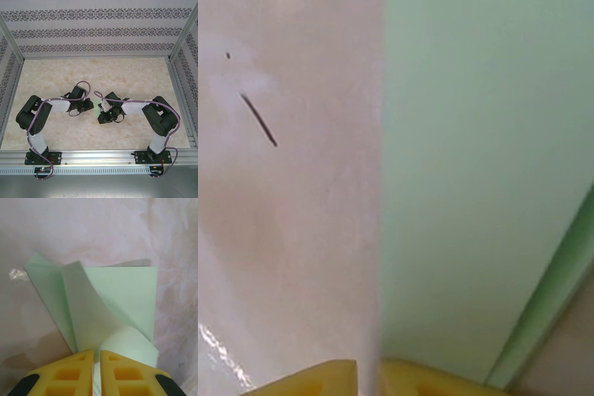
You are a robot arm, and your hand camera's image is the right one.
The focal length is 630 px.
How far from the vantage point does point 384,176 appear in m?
0.08

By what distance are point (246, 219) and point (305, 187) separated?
0.053ft

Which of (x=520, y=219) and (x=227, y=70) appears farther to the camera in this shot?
(x=227, y=70)

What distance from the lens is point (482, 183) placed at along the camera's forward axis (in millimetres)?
76

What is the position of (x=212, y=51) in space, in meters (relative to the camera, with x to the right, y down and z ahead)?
(-0.029, -0.023, 0.097)

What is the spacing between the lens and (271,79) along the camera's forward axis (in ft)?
0.30

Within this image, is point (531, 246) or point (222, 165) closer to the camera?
point (531, 246)

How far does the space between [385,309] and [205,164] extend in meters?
0.04

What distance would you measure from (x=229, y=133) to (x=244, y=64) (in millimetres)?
13

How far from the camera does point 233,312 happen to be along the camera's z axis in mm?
113

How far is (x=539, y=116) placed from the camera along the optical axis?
70mm

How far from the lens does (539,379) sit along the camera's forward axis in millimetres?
78

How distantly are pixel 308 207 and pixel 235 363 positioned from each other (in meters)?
0.04

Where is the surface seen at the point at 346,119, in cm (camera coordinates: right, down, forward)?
(-0.7, -1.1, 8.4)

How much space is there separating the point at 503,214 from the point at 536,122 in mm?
12

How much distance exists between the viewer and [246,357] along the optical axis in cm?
11.4

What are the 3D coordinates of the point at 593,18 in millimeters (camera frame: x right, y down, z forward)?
(20, -18, 63)

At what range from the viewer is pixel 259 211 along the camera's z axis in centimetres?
10.1

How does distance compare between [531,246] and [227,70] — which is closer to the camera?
[531,246]

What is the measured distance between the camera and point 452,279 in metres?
0.08

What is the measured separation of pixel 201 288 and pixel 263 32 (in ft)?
0.17
